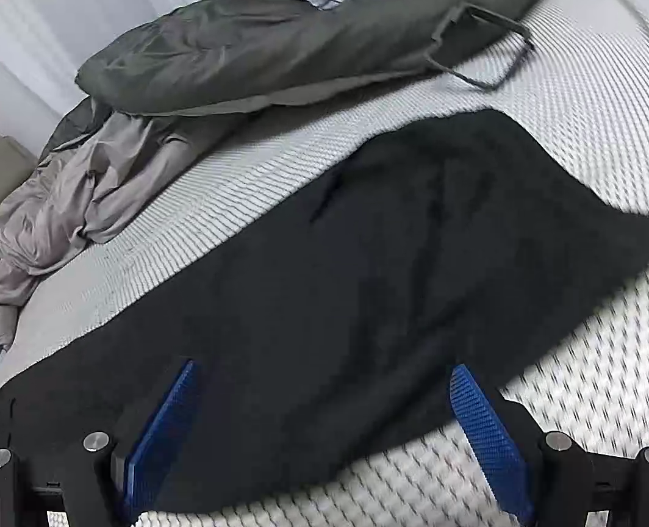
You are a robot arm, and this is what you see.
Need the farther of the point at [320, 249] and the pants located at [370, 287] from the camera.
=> the point at [320, 249]
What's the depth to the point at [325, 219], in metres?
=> 0.371 m
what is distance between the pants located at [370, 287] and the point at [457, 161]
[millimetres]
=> 150 mm
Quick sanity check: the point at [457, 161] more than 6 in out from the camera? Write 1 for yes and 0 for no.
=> 1
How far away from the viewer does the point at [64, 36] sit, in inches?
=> 59.9 in
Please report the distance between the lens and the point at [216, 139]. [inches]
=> 30.6 in
